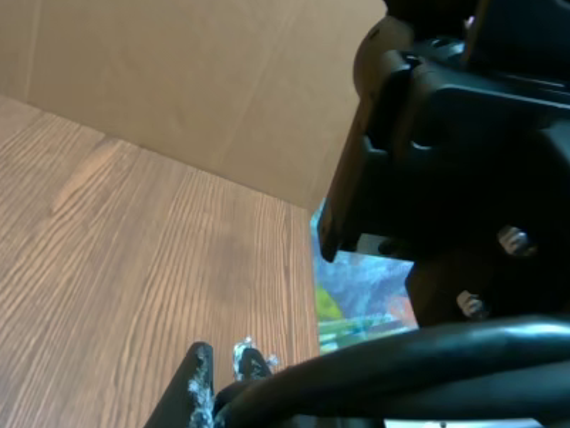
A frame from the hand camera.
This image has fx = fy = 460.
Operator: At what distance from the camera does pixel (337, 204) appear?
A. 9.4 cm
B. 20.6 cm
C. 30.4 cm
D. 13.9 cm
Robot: D.
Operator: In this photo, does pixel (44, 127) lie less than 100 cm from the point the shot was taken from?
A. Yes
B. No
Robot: A.
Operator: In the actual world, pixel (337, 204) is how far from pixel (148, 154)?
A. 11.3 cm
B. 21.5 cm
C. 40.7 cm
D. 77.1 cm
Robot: D.
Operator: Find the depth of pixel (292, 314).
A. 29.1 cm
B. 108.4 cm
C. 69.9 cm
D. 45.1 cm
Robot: C.
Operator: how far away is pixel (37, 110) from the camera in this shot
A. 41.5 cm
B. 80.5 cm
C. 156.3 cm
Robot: B.
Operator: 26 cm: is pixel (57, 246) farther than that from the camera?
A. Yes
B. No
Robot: A.
